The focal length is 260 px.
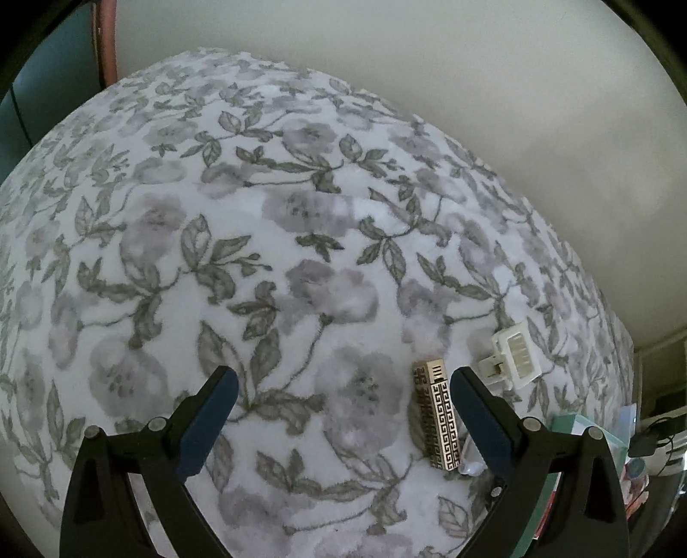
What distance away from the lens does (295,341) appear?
166 millimetres

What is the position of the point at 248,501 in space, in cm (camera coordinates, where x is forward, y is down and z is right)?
(11.8, 12.8, -5.8)

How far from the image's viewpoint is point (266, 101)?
0.264 metres

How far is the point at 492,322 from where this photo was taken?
0.692 feet

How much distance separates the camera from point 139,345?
136mm

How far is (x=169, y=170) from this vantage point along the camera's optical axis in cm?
19.2

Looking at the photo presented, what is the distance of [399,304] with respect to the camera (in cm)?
19.5

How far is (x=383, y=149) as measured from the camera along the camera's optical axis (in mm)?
267

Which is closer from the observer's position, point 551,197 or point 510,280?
point 510,280

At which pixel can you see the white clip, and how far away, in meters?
(513, 356), 0.180 meters

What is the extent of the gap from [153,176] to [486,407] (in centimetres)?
29.7

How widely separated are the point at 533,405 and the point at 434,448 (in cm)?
13.0

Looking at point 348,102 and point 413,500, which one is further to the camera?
point 348,102

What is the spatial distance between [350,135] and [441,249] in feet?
0.549

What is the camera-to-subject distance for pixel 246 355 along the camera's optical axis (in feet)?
0.507

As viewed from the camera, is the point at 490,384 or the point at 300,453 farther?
the point at 490,384

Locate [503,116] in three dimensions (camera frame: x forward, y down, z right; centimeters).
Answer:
(27.8, -27.5, 24.8)

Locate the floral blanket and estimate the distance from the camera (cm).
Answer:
(257, 214), 18.8 cm

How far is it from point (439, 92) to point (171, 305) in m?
0.451
